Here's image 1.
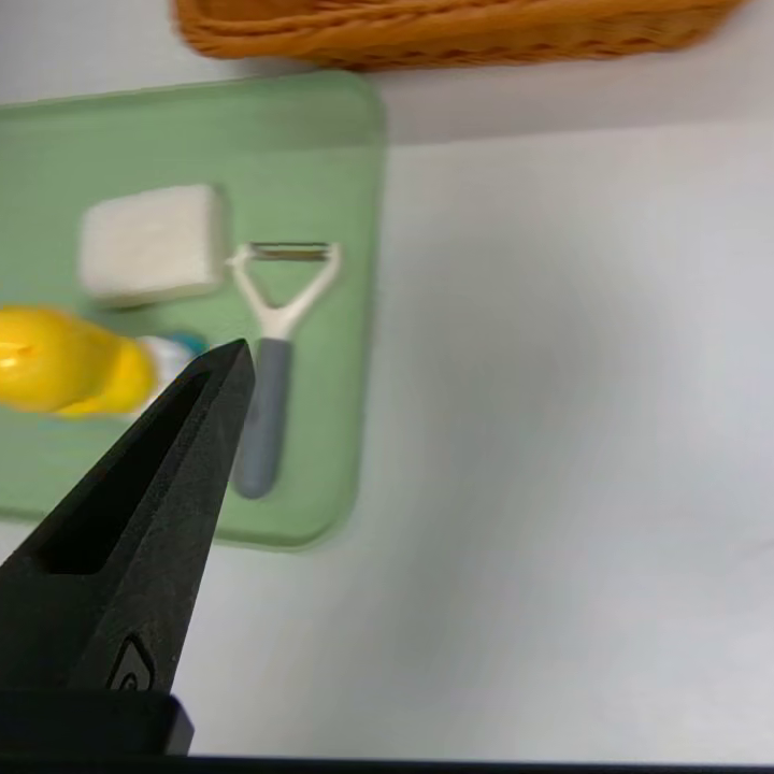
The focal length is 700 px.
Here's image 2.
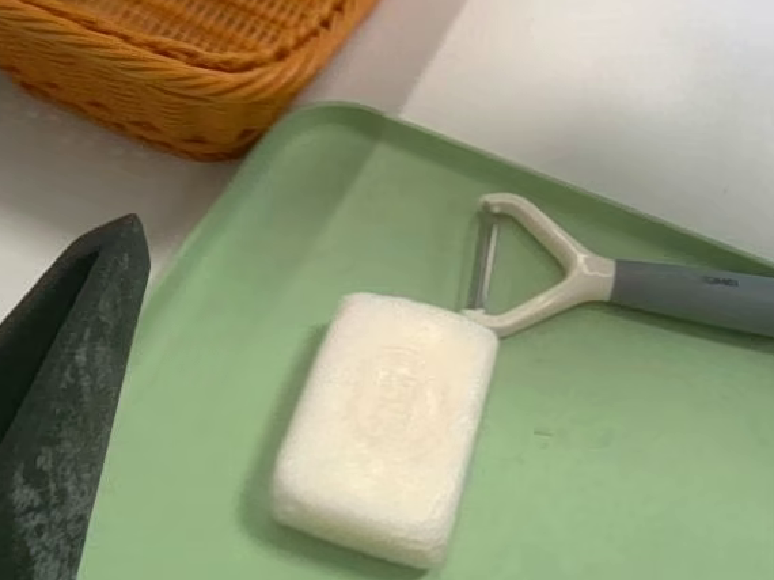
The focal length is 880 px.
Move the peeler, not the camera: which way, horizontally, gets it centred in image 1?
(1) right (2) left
1
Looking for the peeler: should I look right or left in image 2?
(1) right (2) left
1
